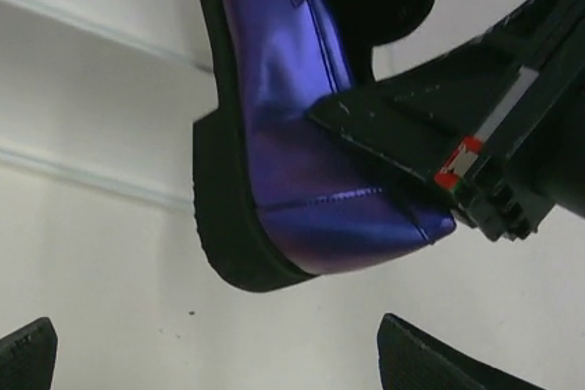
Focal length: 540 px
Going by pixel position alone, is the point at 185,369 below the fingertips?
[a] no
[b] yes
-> [b]
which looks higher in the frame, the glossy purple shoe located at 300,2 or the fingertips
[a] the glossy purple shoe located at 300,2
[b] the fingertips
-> [a]
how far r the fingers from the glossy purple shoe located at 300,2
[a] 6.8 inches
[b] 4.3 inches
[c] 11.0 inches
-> [a]
